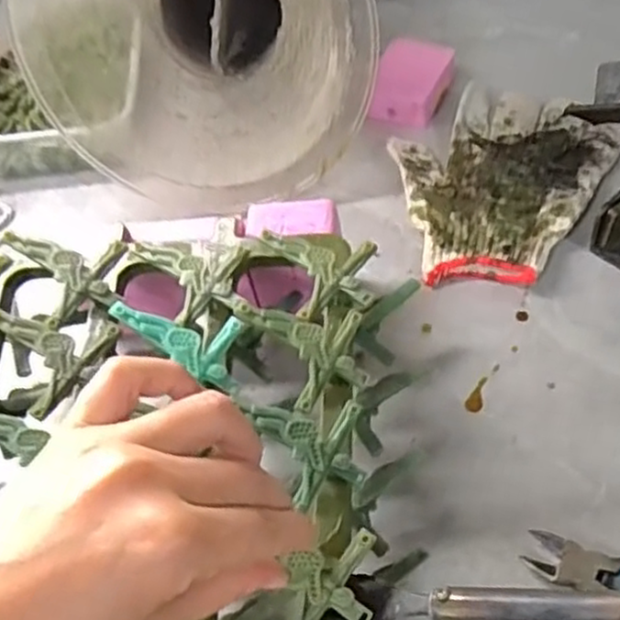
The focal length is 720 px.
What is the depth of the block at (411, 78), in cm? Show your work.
Edge pixels: (421, 41), (402, 127)
Real size ≈ 7.0 cm
Apparent size = √((421 - 402)² + (127 - 41)²) = 88 px
Distance = focal length × real size / apparent size = 720 × 7.0 / 88 = 57.3 cm
